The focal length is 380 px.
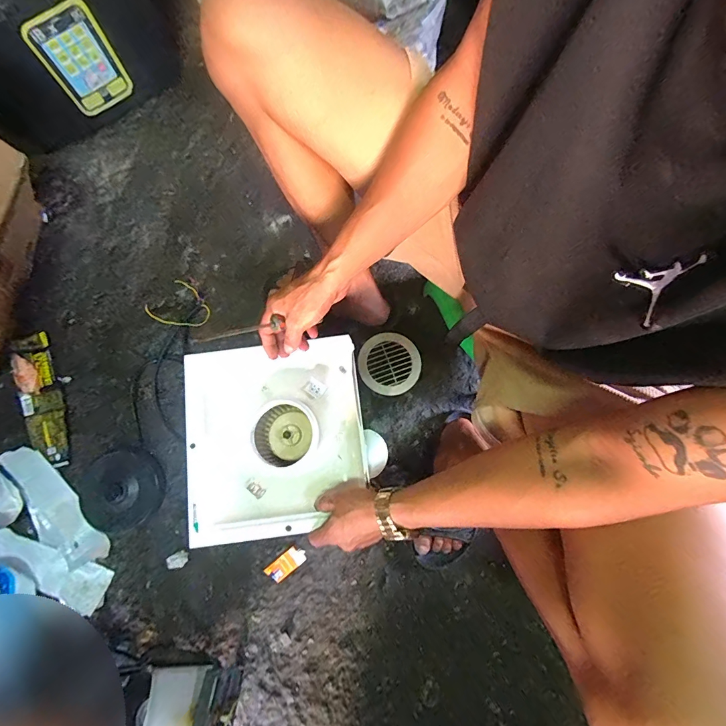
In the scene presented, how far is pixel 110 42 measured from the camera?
71.3 centimetres

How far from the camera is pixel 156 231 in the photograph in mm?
809

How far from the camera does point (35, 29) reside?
631mm

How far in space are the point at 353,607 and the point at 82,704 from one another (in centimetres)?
43.7

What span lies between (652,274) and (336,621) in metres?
0.70

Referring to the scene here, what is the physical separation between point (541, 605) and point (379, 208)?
17.12 inches

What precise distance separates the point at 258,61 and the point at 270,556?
718mm

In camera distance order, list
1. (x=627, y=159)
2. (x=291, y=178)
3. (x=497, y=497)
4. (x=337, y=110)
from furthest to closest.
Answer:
(x=291, y=178), (x=337, y=110), (x=497, y=497), (x=627, y=159)

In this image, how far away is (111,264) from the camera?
2.594ft

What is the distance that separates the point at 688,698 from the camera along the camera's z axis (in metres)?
0.24

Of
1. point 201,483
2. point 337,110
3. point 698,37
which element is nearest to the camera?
point 698,37

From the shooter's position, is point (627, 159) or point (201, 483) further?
point (201, 483)

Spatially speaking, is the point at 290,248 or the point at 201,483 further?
the point at 290,248

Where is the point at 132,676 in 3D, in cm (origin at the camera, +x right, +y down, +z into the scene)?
(-38.4, 52.2, 63.1)

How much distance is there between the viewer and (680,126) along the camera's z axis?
20.1 centimetres

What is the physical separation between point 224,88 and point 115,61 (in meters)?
0.57

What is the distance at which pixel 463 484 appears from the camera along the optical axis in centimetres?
38.2

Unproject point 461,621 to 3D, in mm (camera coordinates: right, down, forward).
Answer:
(169, 445, 653)

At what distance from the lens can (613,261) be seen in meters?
0.28

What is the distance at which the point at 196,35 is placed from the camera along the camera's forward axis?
856mm

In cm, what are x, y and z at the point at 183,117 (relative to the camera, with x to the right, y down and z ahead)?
(-41.3, -56.4, 87.0)

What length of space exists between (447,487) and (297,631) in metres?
0.47

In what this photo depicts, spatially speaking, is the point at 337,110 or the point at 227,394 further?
the point at 227,394
